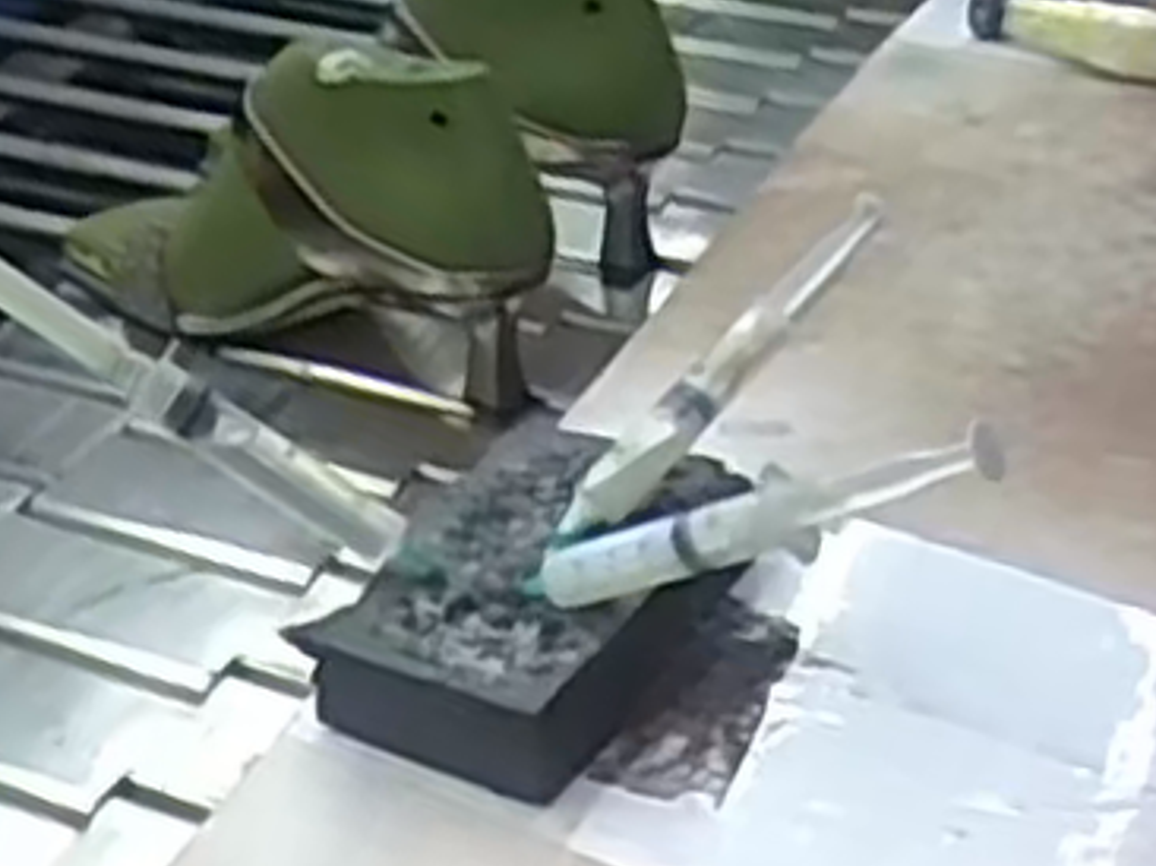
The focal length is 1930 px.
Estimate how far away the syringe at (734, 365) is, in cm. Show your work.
Endpoints: (555, 539), (880, 214)
Actual size ≈ 13.8 cm
Size in pixels = sqrt((880 - 555)^2 + (539 - 214)^2) = 460 px
Depth = focal length * actual size / size in pixels = 1930 * 13.8 / 460 = 57.9 cm
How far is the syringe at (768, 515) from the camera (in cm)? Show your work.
Endpoints: (539, 590), (999, 443)
Actual size ≈ 12.4 cm
Size in pixels = sqrt((999 - 539)^2 + (590 - 443)^2) = 483 px
Depth = focal length * actual size / size in pixels = 1930 * 12.4 / 483 = 49.5 cm
